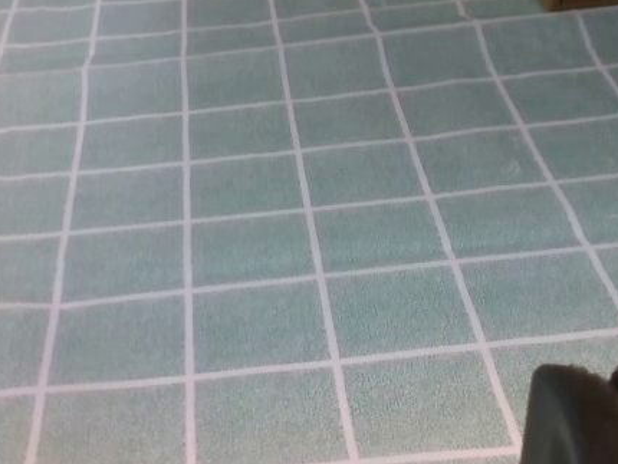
Q: Depth of the point at [391, 434] from the viewer? Reply in plain English.
A: Approximately 25.8 cm.
Q: Checking: how far is the point at [391, 434] from the point at [237, 282]? Reply in plain English.
A: Just about 8.3 cm.
Q: How far do you reckon the point at [335, 65] is from the point at [552, 121]? Reply in plain English.
A: That's roughly 10.6 cm.
Q: Work out how much farther the point at [552, 121] lies from the camera than the point at [464, 272] does. Reply in plain English.
A: It's 6.8 cm deeper.
